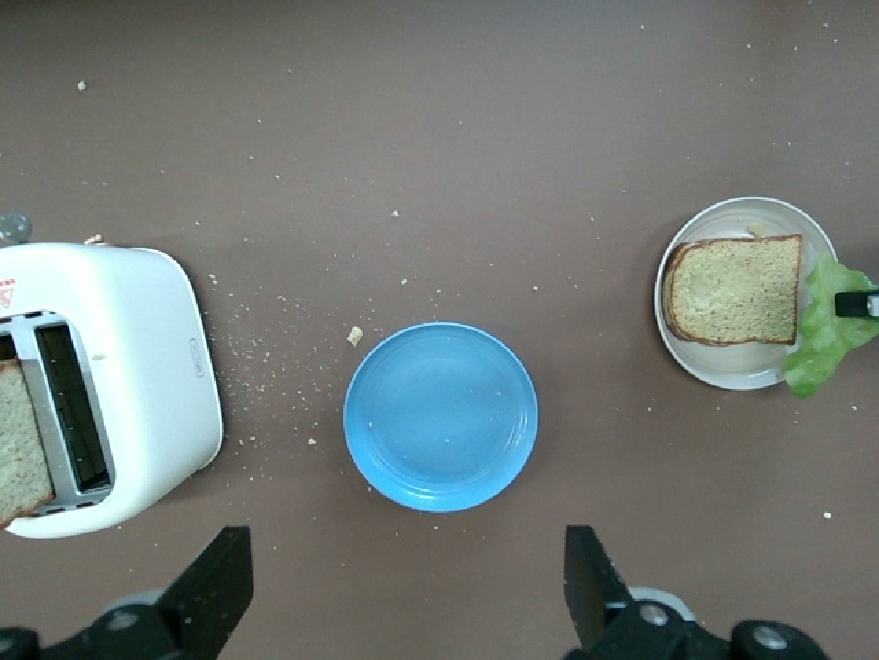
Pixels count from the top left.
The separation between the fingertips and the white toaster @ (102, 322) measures 0.334 m.
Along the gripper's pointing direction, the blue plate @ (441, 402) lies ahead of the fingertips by 0.391 m.
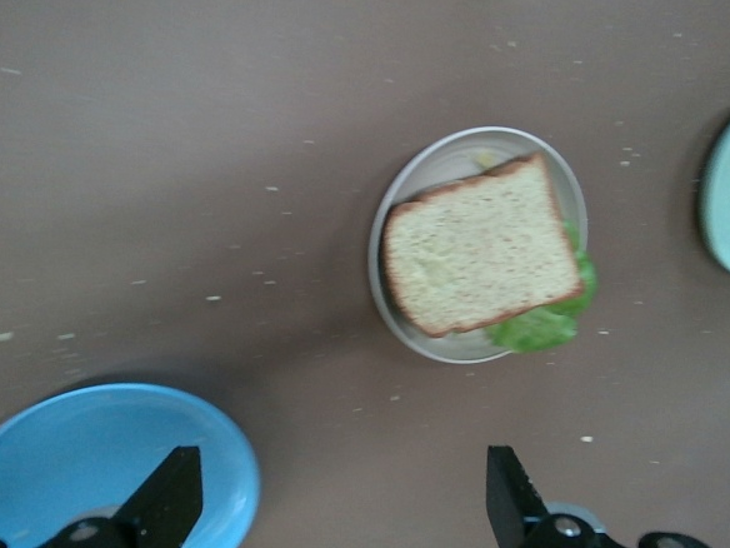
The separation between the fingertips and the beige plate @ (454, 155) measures 0.282 m.
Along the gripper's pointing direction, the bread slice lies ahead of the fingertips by 0.205 m.
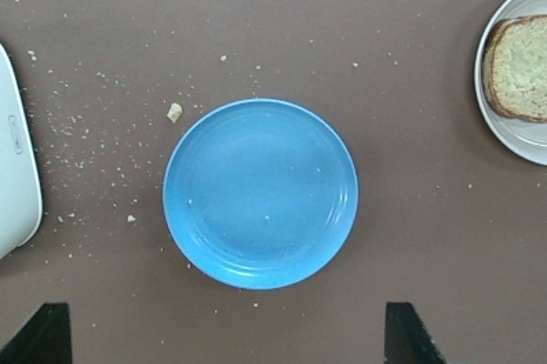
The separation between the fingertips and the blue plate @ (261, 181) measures 0.394 m.
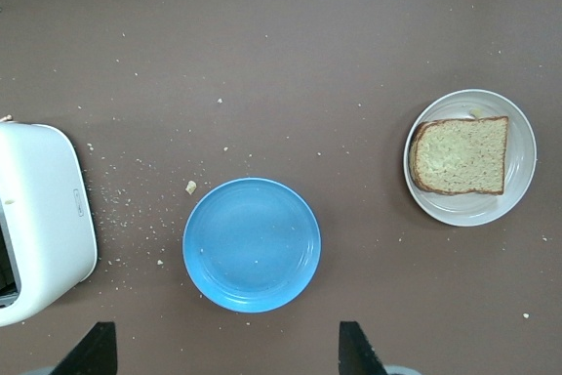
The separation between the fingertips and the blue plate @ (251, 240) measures 0.396 m.
